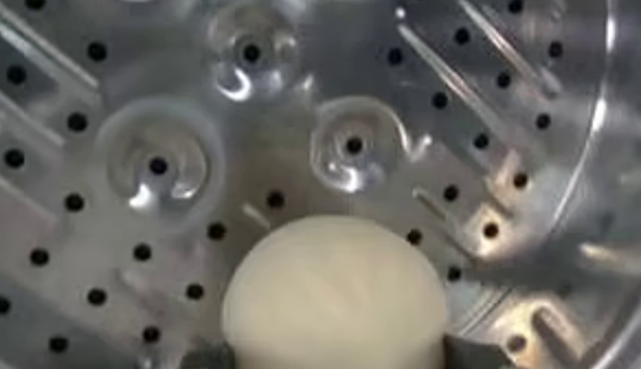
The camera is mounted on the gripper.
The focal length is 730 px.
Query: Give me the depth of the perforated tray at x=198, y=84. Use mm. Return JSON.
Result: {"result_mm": 251}
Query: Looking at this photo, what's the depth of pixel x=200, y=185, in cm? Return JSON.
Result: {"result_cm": 25.8}
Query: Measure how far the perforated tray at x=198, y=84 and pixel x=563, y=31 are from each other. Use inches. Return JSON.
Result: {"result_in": 5.5}
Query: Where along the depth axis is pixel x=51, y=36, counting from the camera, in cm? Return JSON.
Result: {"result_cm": 23.7}
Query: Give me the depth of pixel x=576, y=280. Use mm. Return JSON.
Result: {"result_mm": 268}
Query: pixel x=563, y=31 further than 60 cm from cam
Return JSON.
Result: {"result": false}
